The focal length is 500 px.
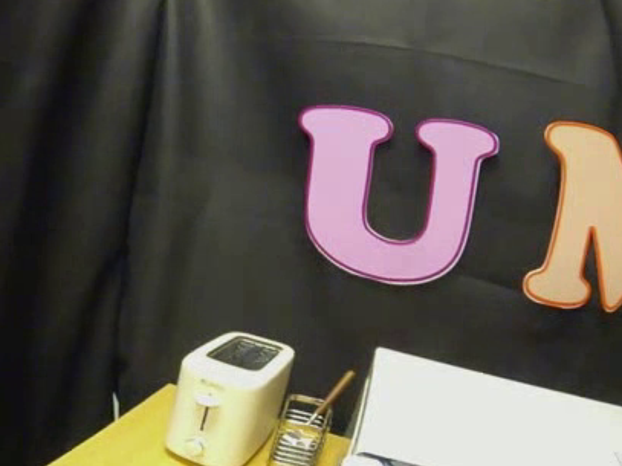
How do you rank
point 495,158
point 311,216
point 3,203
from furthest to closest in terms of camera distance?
1. point 311,216
2. point 495,158
3. point 3,203

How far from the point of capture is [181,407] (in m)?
0.58

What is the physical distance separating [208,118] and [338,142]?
24.0 centimetres

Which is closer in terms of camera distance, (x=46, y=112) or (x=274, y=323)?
(x=46, y=112)

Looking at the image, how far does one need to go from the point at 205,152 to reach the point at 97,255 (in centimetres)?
28.6

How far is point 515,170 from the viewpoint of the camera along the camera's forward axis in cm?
70.3

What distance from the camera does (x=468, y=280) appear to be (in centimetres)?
73.6

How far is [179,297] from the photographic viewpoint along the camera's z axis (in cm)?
84.1

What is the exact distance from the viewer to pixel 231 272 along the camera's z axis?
2.730ft

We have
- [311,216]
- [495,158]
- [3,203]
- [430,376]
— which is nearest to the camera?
[430,376]

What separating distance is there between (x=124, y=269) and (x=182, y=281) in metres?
0.12

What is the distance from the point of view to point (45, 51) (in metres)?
0.62

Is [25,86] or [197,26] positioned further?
[197,26]

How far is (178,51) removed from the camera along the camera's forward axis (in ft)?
2.83

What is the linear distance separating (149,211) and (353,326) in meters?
0.42

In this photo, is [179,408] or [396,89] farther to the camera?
[396,89]

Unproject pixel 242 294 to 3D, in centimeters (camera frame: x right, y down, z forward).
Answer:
(-11.8, 11.9, 82.8)

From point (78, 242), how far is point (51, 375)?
0.915 ft

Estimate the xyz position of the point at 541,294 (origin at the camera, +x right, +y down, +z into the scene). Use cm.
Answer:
(36.7, 8.5, 69.3)

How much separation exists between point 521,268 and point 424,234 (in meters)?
0.17

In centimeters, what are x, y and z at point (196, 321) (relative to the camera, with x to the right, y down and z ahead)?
(-20.2, 17.9, 83.6)

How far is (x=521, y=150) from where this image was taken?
698 mm

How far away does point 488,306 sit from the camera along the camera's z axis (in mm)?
725
